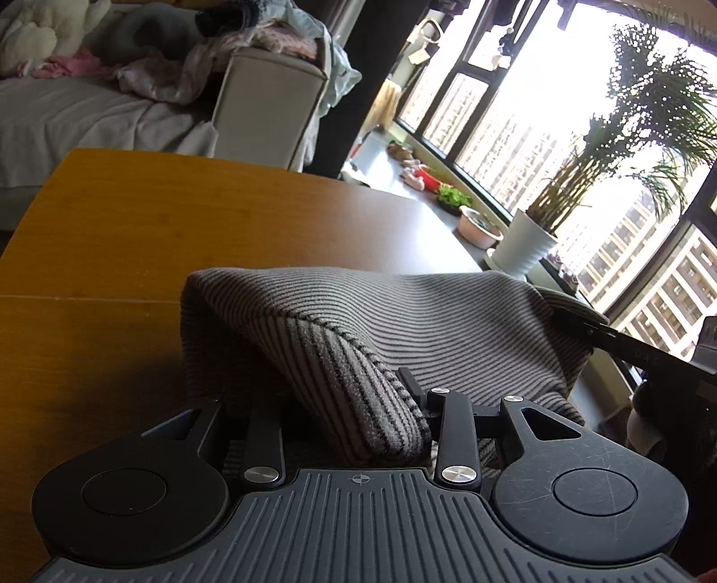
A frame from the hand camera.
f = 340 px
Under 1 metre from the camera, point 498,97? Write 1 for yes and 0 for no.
0
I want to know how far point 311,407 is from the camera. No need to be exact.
0.1 metres
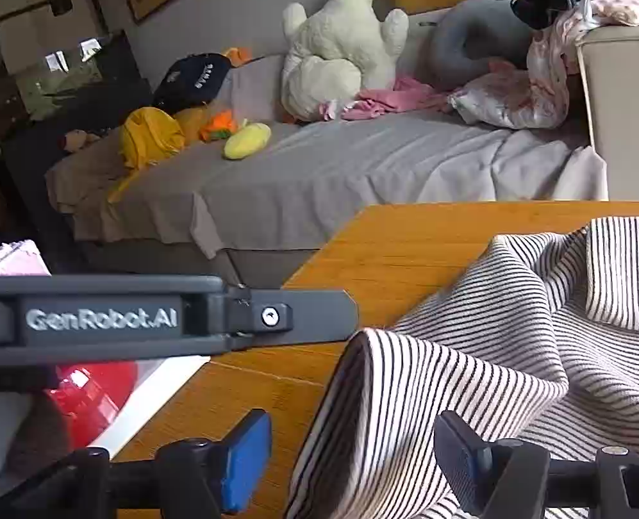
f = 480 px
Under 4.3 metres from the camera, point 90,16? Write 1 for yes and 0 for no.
1
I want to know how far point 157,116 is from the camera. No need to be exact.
1.9 metres
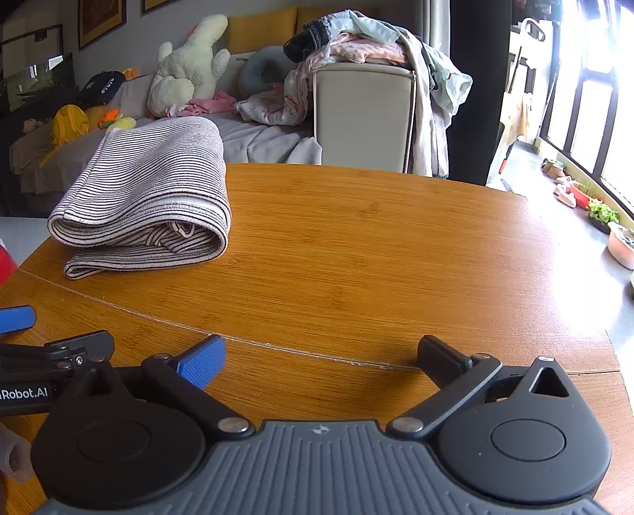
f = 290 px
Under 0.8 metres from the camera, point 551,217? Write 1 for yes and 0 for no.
0
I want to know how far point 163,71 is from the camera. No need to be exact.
1.1 metres
